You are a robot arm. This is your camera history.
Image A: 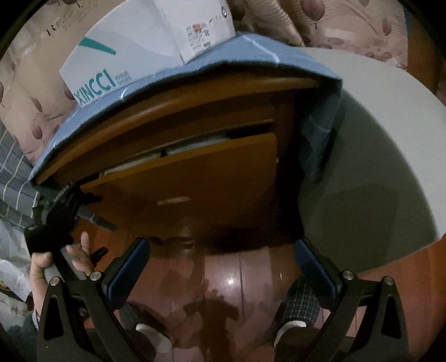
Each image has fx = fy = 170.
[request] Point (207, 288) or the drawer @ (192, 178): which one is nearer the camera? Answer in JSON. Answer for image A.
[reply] {"estimate": "drawer @ (192, 178)"}
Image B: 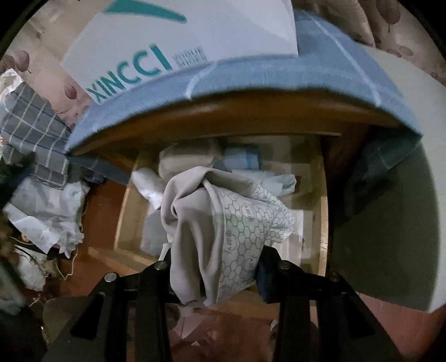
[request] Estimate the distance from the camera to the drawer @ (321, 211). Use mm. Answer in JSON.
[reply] {"estimate_mm": 208}
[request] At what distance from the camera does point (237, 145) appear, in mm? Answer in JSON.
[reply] {"estimate_mm": 333}
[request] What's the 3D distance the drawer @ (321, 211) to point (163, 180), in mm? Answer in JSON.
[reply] {"estimate_mm": 297}
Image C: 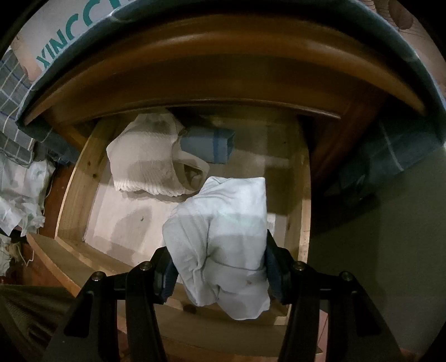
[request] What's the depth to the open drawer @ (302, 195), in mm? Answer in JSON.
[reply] {"estimate_mm": 167}
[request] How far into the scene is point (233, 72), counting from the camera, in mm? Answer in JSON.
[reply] {"estimate_mm": 100}
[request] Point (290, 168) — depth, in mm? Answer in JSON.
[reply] {"estimate_mm": 234}
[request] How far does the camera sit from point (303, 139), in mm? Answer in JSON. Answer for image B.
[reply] {"estimate_mm": 318}
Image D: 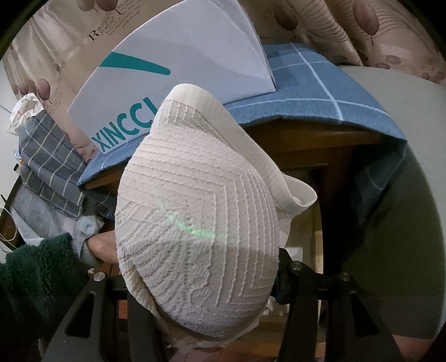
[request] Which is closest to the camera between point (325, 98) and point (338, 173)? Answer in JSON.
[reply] {"estimate": "point (325, 98)"}
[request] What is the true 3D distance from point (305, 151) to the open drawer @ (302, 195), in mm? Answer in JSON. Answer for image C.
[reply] {"estimate_mm": 56}
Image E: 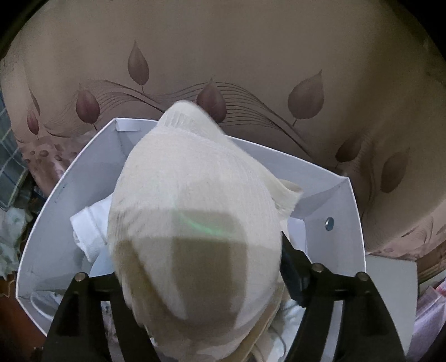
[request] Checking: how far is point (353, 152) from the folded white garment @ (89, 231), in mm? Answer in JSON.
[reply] {"estimate_mm": 445}
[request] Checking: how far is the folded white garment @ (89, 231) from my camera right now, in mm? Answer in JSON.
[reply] {"estimate_mm": 122}
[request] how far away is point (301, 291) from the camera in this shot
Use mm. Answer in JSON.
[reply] {"estimate_mm": 62}
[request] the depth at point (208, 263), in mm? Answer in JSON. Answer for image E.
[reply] {"estimate_mm": 60}
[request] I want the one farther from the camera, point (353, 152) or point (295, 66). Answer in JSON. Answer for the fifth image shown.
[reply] {"estimate": "point (353, 152)"}
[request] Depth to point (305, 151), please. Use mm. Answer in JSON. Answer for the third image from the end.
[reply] {"estimate_mm": 185}
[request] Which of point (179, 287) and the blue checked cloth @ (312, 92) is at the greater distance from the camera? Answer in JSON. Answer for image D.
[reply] {"estimate": "blue checked cloth @ (312, 92)"}
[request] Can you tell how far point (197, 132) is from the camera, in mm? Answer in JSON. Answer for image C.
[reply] {"estimate_mm": 239}
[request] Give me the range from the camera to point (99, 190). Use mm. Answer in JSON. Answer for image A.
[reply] {"estimate_mm": 243}
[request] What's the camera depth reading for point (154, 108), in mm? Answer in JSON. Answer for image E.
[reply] {"estimate_mm": 323}
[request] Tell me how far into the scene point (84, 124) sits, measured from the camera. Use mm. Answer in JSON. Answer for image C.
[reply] {"estimate_mm": 236}
